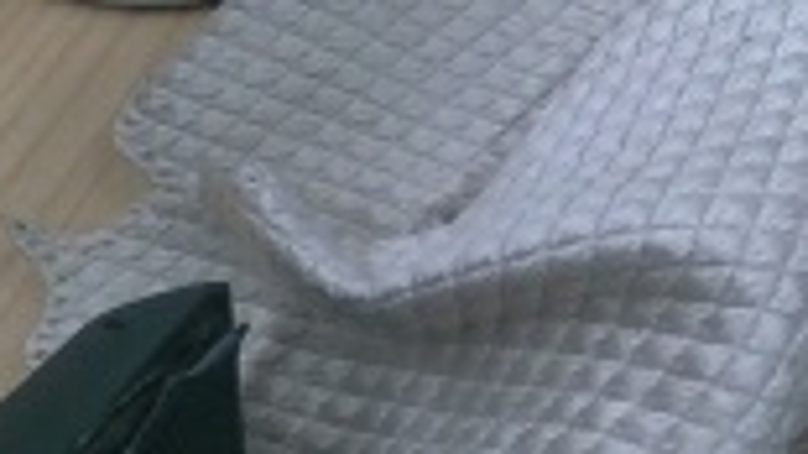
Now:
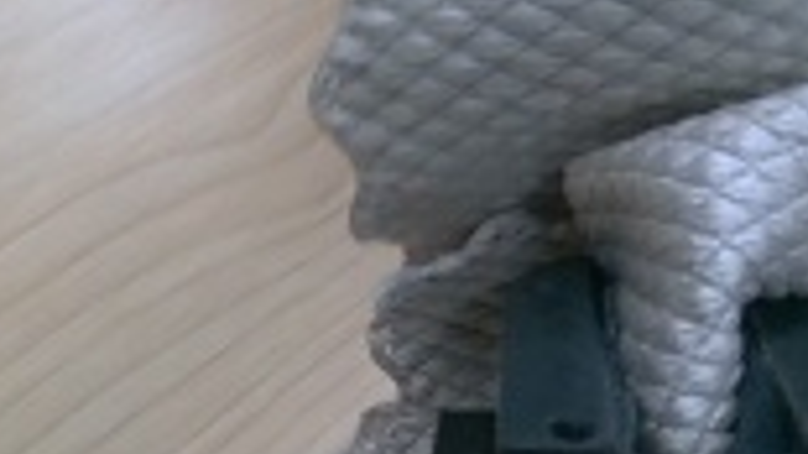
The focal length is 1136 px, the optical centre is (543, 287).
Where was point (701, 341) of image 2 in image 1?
moved
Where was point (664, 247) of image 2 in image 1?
moved
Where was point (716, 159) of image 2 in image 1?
moved
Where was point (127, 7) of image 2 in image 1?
out of view
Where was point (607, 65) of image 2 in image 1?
moved
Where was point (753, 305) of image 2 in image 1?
moved
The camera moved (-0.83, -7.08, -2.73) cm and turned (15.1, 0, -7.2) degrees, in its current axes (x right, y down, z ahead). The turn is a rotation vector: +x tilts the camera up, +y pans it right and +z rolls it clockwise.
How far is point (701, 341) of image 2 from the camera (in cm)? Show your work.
Same point in image 1: it moved, so can't triangulate
Depth by eye ≈ 9.3 cm
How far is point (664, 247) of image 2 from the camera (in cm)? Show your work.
Same point in image 1: it moved, so can't triangulate
Depth by eye ≈ 9.4 cm
